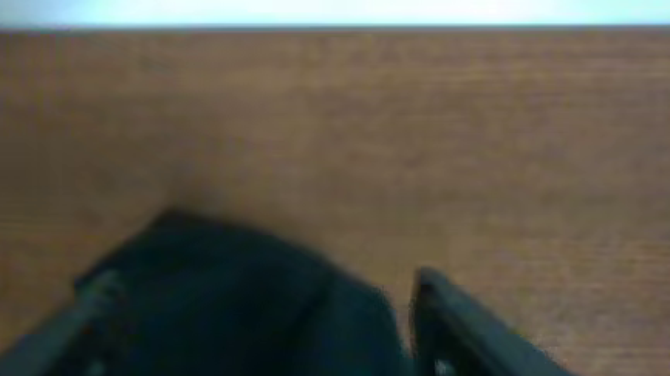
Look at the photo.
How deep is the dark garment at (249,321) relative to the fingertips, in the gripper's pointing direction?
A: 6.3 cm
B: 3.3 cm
B
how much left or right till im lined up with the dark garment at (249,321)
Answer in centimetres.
0.6 cm left
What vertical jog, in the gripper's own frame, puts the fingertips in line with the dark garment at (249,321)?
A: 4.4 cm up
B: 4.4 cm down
B
